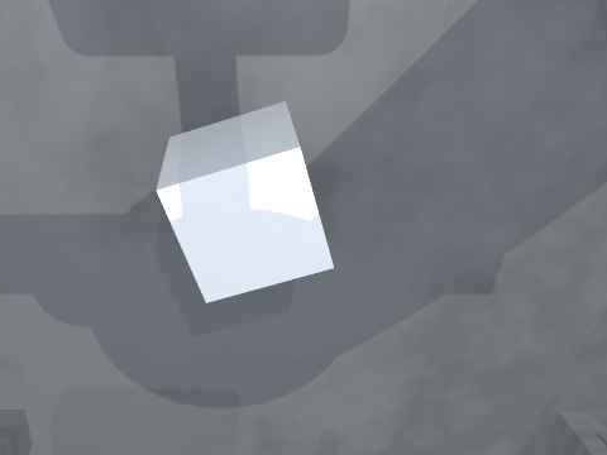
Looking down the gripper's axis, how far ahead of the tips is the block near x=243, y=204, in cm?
5.6 cm.
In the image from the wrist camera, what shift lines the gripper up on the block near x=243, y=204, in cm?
0.8 cm to the left, 1.3 cm up.
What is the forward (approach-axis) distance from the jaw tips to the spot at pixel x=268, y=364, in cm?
9.2 cm.
